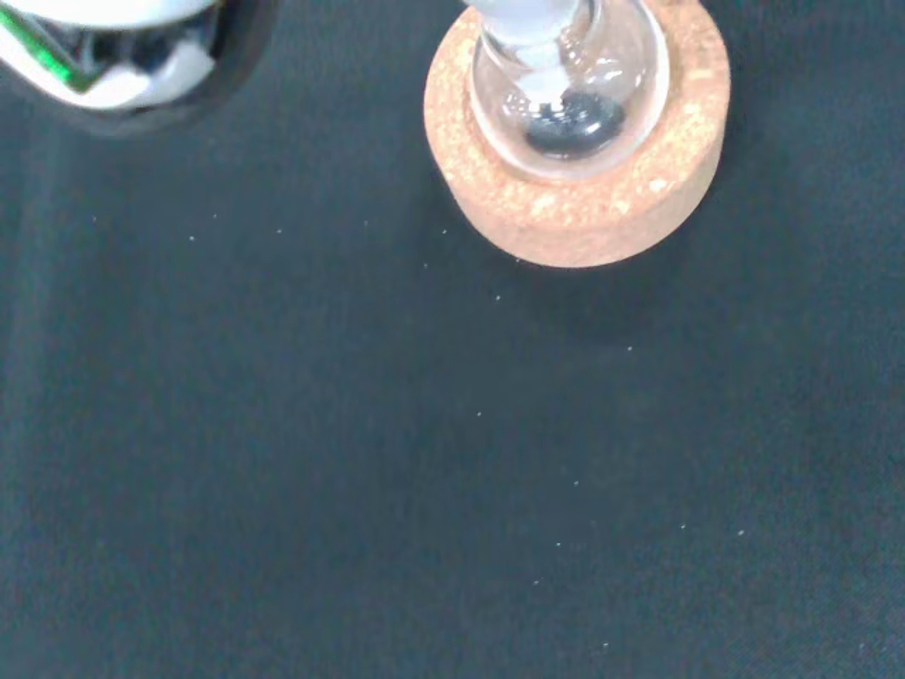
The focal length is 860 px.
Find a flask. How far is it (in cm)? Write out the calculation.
Position in the image: (569, 78)
Edges: (471, 90), (668, 90)
Apparent size = 668 − 471 = 197 px
Actual size ≈ 4.8 cm
Distance = focal length × actual size ÷ apparent size = 860 × 4.8 ÷ 197 = 21.0 cm
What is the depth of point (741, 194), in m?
0.233
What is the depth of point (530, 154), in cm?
21.8
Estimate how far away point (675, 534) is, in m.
0.213
